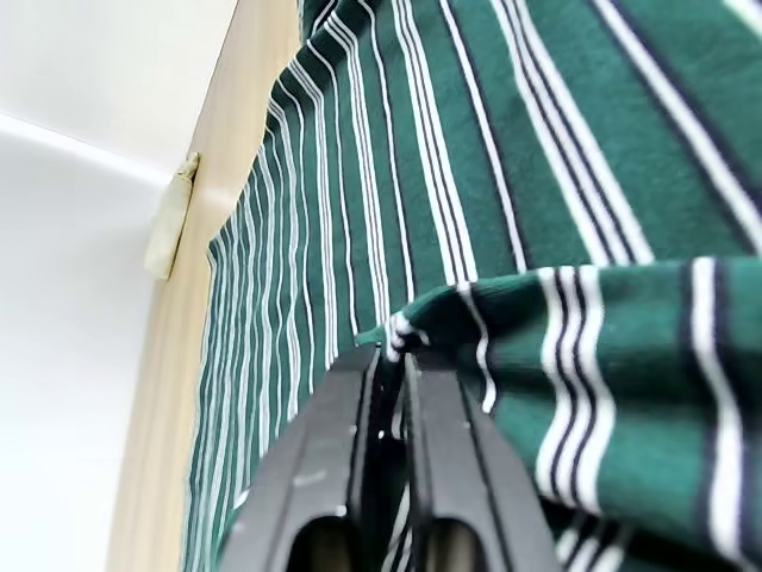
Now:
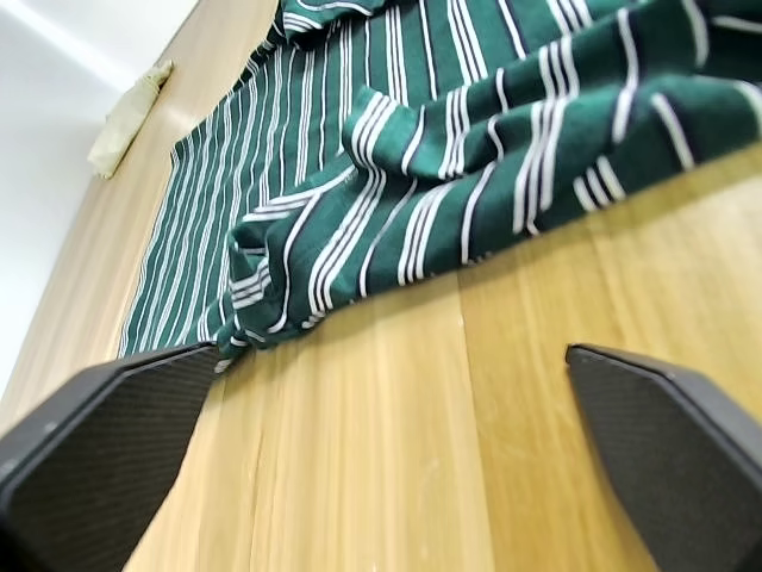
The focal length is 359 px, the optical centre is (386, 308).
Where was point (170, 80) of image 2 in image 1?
[199, 170]
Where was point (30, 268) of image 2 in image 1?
[116, 384]
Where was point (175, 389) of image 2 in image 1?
on the gripper
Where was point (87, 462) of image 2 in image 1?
on the gripper
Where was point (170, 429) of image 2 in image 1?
on the gripper
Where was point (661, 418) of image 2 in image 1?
on the gripper
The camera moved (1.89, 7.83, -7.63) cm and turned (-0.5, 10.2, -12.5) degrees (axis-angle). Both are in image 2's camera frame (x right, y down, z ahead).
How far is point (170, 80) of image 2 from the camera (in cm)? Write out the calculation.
Same point in image 1: (199, 170)
Lens distortion: small
Corrected for the turn = (199, 170) rotated by (0.5, -10.2, 12.5) degrees = (149, 102)
Shift in y = 102 − 80 = 22 px
Pixels from centre = 102 − 308 = -206 px
Depth = (focal length × move down − pixels from centre × move ahead) / shift = (359 × 7.83 − (-206) × (-7.63)) / 22 = (2810.97 − 1571.78) / 22 = 1239.19 / 22 = 56.3 cm
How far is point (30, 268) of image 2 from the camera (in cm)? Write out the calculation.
Same point in image 1: (116, 384)
Lens distortion: small
Corrected for the turn = (116, 384) rotated by (0.5, -10.2, 12.5) degrees = (-13, 315)
Shift in y = 315 − 268 = 47 px
Pixels from centre = 315 − 308 = 7 px
Depth = (focal length × move down − pixels from centre × move ahead) / shift = (359 × 7.83 − 7 × (-7.63)) / 47 = (2810.97 − (-53.41)) / 47 = 2864.38 / 47 = 60.9 cm
